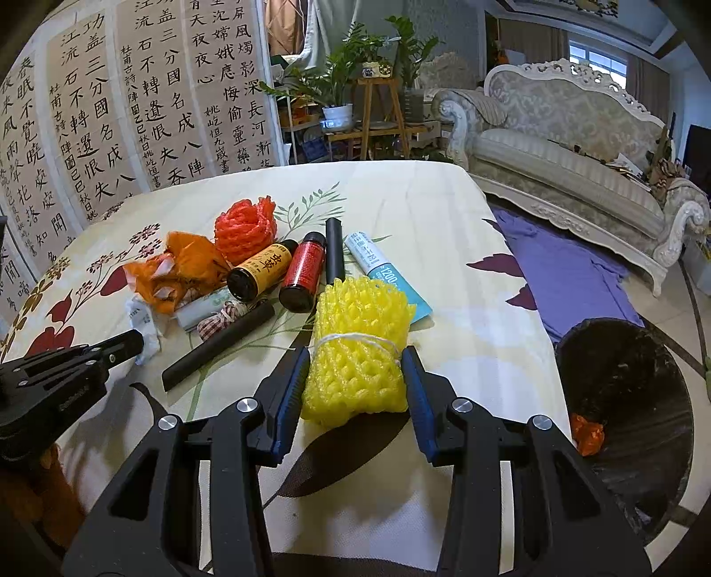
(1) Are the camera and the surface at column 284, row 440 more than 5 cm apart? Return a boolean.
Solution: True
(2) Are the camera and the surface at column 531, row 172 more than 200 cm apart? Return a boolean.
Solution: False
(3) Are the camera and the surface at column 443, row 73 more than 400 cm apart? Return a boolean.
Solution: False
